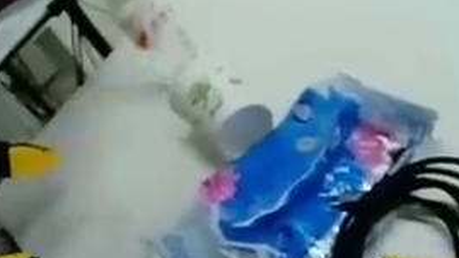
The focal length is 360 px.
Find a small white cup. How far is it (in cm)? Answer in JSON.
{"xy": [209, 99], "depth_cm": 29.6}
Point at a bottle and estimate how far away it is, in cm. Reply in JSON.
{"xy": [140, 7], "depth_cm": 38.5}
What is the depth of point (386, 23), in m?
0.343
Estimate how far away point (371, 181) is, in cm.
21.3
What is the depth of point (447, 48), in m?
0.273
